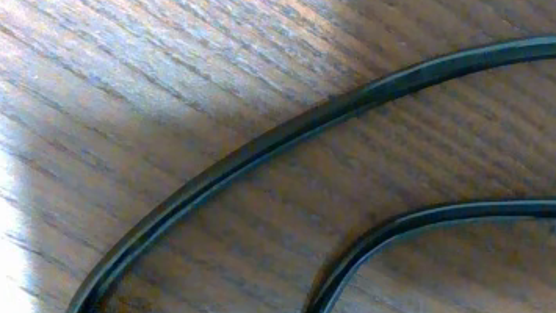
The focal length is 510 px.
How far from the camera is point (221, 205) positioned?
3.73 inches

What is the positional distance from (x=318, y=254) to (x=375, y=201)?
15mm

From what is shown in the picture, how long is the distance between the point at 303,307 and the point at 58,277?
4.5 cm

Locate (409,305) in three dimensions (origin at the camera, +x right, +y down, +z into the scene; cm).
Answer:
(2.6, 2.9, 9.6)

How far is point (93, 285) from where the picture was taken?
0.323 ft

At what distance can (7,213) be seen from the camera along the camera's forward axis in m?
0.097

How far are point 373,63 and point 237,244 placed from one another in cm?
4.1

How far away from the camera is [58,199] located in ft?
0.316

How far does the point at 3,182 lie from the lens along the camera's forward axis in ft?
0.315

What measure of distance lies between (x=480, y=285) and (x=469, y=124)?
32 mm

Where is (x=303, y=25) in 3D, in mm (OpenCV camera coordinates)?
(5, -22, 88)

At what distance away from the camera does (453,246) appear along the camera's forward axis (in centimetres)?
9.4

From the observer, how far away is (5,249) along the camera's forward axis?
9.9cm

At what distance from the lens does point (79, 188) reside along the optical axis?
9.6 cm

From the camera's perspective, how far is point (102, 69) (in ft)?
0.300

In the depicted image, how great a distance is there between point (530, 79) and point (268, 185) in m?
0.051

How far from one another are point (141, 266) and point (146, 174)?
18 millimetres

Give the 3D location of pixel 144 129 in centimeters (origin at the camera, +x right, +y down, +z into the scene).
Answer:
(-2.2, -0.5, 9.3)
